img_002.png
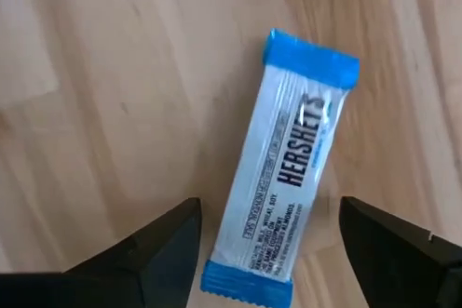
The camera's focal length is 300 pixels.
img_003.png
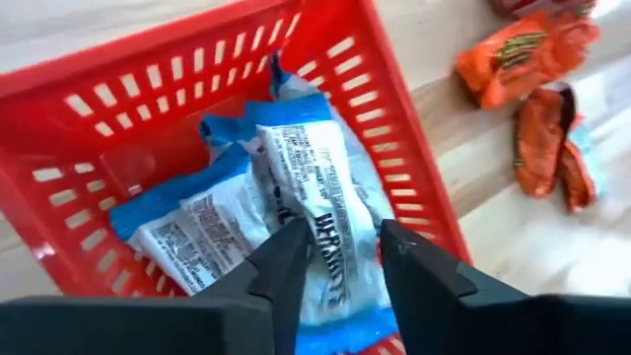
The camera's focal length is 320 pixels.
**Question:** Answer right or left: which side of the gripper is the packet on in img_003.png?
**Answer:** left

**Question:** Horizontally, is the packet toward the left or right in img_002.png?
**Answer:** right

